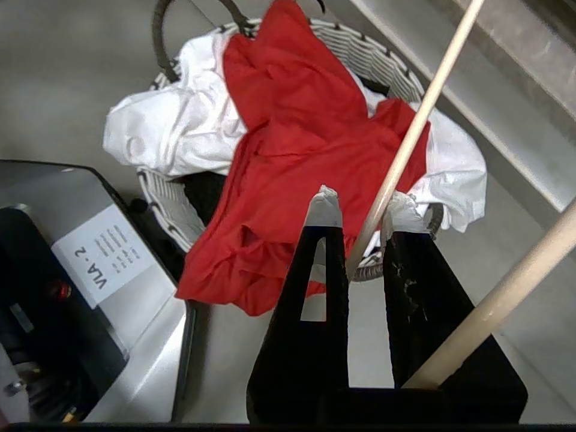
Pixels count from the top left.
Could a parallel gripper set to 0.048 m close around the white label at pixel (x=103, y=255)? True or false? False.
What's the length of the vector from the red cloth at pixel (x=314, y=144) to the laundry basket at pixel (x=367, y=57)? 0.205 m.
